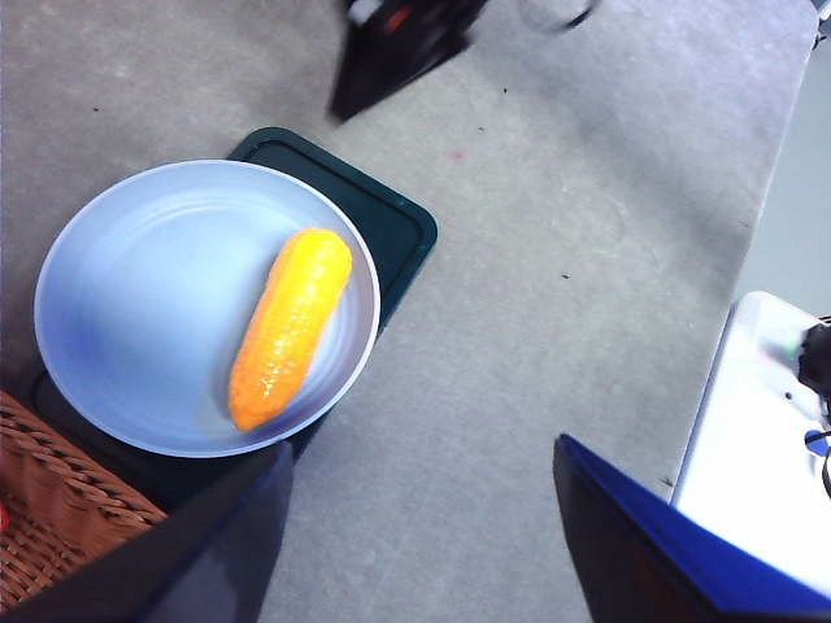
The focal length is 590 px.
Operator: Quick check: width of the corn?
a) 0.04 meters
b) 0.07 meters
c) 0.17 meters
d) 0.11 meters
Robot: a
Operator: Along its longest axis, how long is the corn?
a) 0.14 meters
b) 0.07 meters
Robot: a
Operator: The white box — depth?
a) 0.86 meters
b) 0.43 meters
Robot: b
